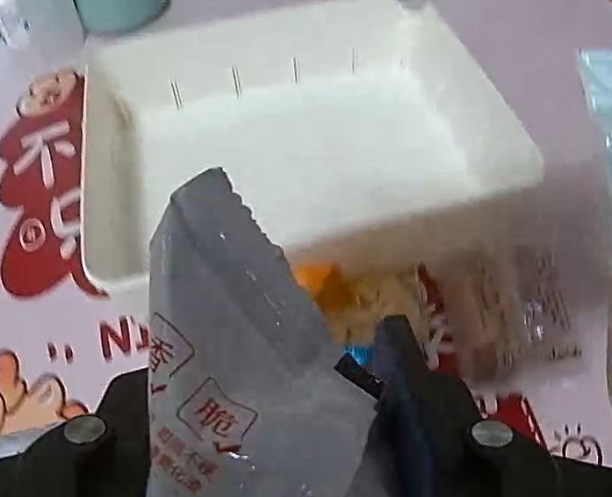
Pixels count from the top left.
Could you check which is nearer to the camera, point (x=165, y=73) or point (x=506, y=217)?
point (x=506, y=217)
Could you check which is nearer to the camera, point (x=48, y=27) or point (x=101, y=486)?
point (x=101, y=486)
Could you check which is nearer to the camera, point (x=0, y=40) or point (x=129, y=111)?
point (x=129, y=111)
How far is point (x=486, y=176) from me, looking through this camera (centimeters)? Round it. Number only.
42
